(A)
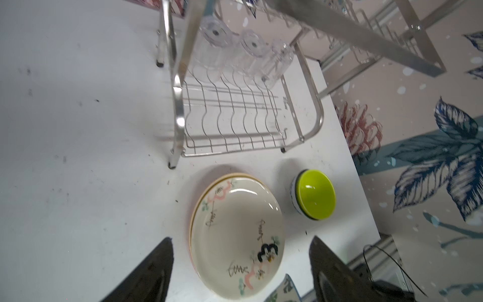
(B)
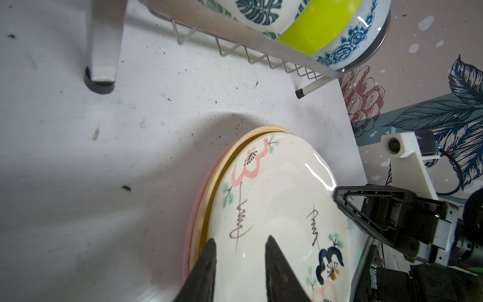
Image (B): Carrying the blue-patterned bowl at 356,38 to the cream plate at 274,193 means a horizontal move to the left in the frame.
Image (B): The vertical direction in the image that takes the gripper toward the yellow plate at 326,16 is up.
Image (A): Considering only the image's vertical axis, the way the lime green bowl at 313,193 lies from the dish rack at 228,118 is down.
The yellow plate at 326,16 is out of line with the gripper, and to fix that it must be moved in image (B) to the left.
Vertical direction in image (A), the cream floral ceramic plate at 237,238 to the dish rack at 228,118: up.
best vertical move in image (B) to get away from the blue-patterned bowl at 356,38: down
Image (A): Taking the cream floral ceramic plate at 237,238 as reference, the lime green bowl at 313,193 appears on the right side in the photo.
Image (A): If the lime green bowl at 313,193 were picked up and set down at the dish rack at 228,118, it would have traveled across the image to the left.
